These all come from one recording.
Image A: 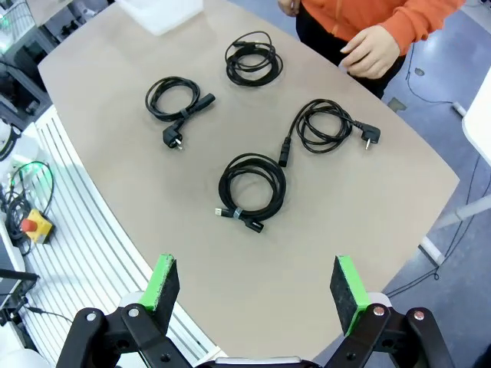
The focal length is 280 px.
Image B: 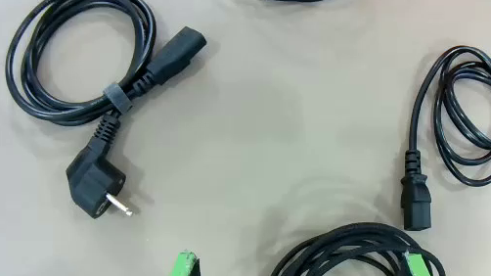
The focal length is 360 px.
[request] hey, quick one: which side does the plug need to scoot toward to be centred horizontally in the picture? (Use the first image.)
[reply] right
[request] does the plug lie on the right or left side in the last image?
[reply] right
